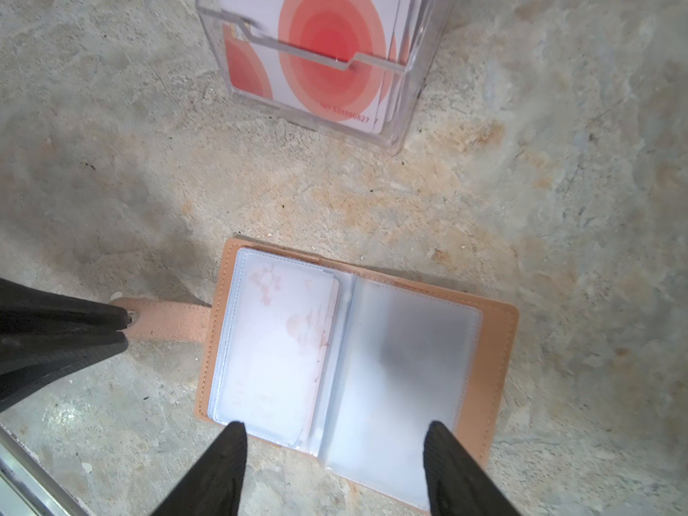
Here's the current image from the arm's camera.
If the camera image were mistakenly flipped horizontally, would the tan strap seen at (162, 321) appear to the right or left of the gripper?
right
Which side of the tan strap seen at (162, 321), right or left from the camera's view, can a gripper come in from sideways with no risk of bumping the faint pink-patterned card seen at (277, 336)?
left
